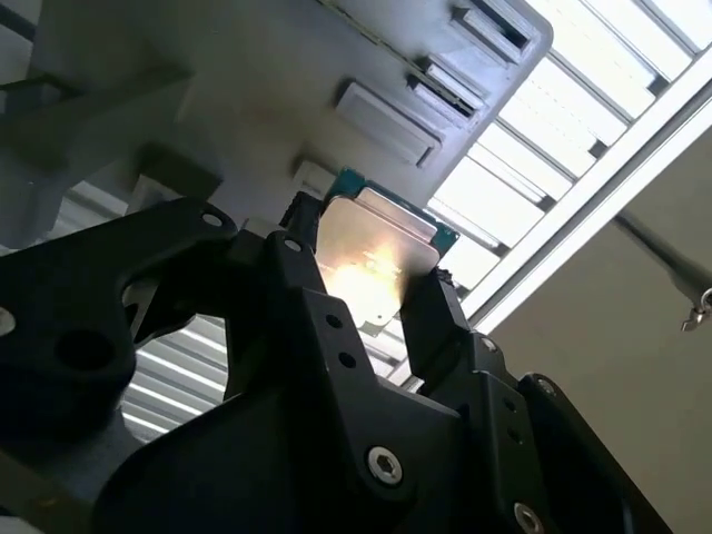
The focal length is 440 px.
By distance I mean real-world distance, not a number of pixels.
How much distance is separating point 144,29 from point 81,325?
0.679 feet

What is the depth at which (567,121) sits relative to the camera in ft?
0.79

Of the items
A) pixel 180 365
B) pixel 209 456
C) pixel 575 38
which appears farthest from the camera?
pixel 180 365

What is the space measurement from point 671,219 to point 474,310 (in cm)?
36.7

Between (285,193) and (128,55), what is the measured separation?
105 mm

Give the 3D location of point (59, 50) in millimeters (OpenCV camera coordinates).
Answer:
(-150, -110, 221)

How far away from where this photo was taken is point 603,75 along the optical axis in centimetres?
22.8

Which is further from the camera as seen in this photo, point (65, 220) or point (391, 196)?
point (65, 220)

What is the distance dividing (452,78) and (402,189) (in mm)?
69

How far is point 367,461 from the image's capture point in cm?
6.1

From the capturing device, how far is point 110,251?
8.0 cm

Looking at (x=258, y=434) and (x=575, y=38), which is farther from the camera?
(x=575, y=38)

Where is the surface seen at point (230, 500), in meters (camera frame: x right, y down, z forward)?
(-0.016, 0.030, 0.057)

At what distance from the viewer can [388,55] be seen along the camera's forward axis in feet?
0.72

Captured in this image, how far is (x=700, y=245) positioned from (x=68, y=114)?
0.63m

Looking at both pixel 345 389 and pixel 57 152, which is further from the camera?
pixel 57 152

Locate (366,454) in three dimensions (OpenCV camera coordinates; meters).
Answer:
(0.002, 0.027, 0.062)

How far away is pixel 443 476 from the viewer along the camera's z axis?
7.3 cm

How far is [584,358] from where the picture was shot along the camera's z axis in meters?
0.62

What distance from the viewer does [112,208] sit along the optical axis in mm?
272

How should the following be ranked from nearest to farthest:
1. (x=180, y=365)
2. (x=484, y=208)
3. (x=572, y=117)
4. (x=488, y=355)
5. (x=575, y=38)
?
1. (x=488, y=355)
2. (x=575, y=38)
3. (x=572, y=117)
4. (x=484, y=208)
5. (x=180, y=365)

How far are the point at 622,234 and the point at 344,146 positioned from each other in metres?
0.43

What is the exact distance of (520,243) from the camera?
281 millimetres
